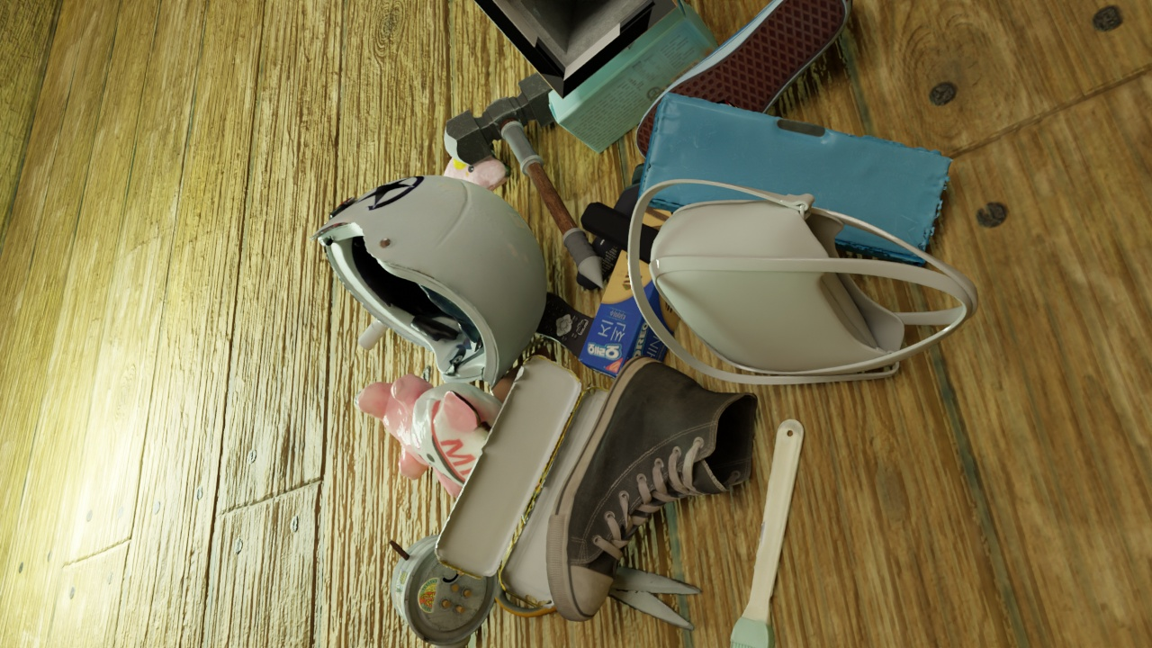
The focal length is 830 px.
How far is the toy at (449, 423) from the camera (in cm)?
85.6
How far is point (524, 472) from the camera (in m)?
0.74
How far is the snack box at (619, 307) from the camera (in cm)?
78.5
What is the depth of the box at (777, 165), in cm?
64.8
